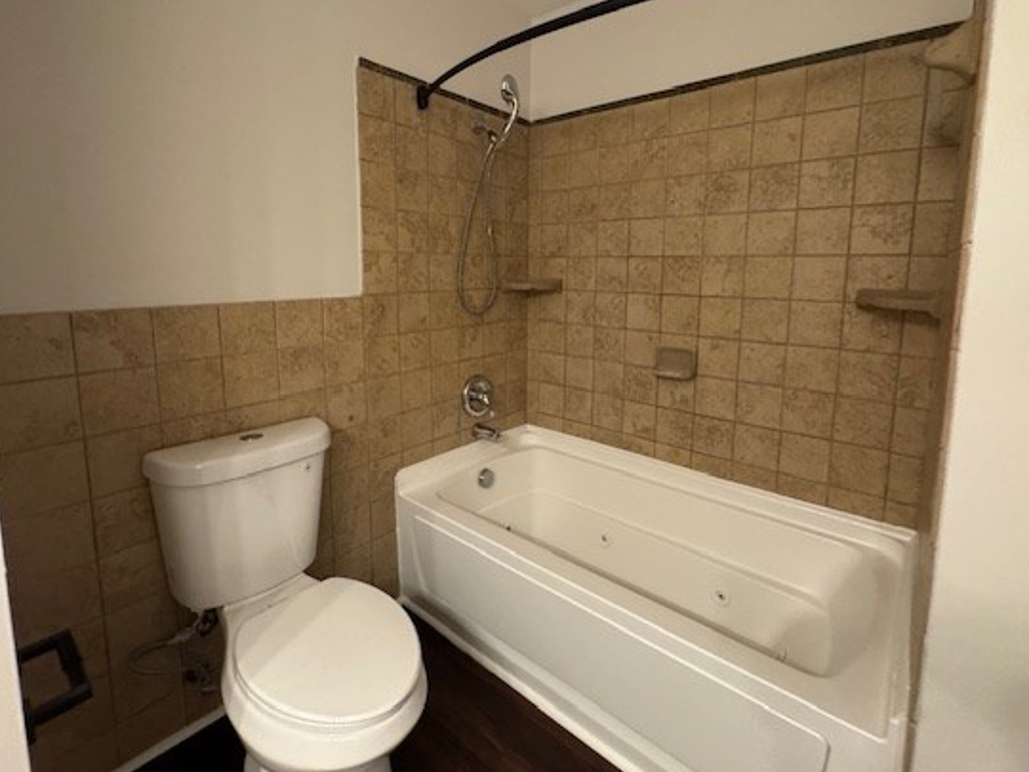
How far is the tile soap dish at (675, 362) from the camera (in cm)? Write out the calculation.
Opposite edges: (653, 364), (697, 364)
True span ≈ 15.5 cm
Span in pixels = 697 − 653 = 44 px
Focal length ≈ 500 px
Distance = focal length × true span / span in pixels = 500 × 15.5 / 44 = 176.1 cm
